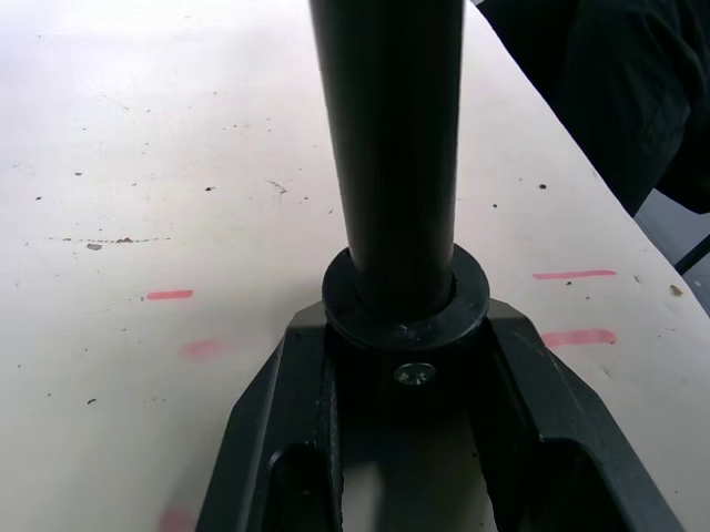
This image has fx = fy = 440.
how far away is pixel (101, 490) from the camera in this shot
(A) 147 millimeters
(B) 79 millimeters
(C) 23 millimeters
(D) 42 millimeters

B

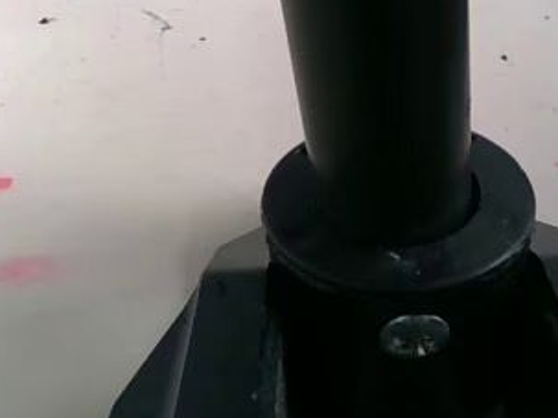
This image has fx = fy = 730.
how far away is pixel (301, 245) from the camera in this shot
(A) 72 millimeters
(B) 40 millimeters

A

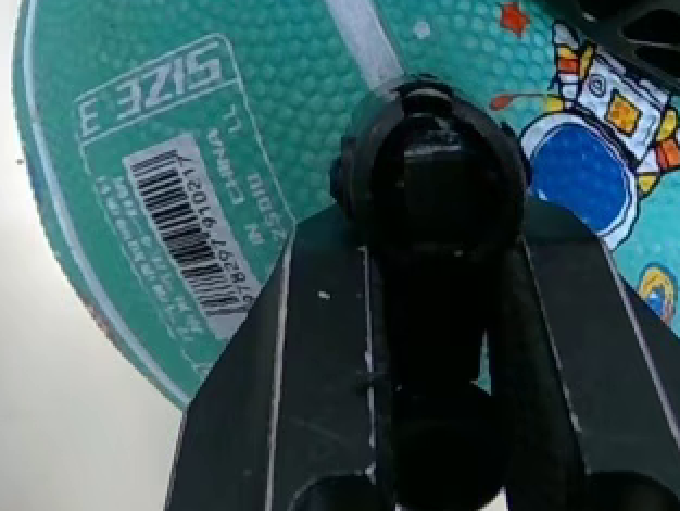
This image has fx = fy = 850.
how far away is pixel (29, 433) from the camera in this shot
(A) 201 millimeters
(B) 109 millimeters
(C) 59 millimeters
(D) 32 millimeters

A

